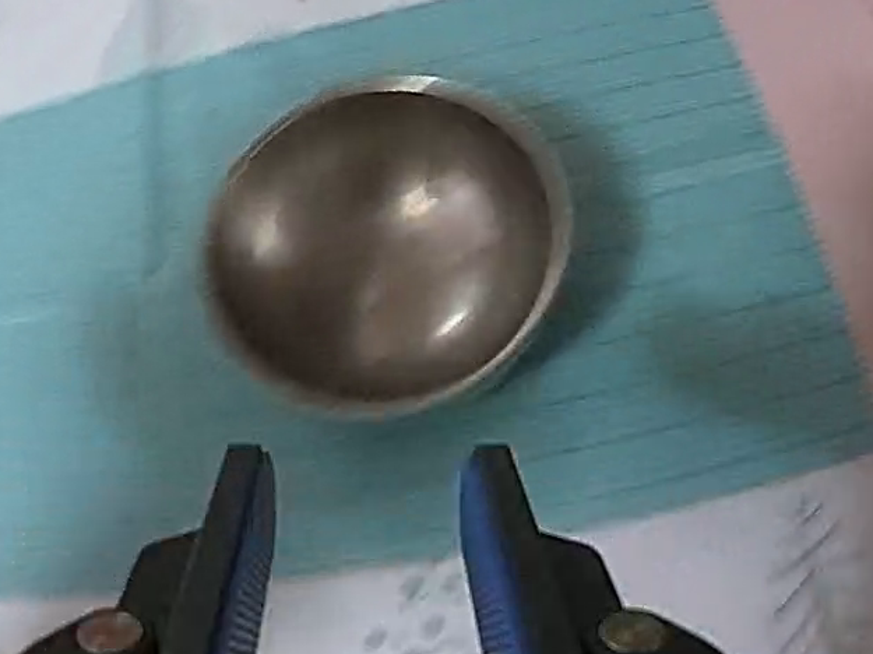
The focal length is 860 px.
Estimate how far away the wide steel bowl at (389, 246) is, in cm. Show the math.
True span: about 10.8 cm
Edge pixels: (306, 404), (464, 89)
Span in the image = sqrt((464 - 306)^2 + (404 - 89)^2) = 352 px
Distance from the camera = focal length * true span / span in the image = 860 * 10.8 / 352 = 26.4 cm
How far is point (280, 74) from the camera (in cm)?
36.6
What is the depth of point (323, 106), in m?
0.276
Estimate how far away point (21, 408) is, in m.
0.317
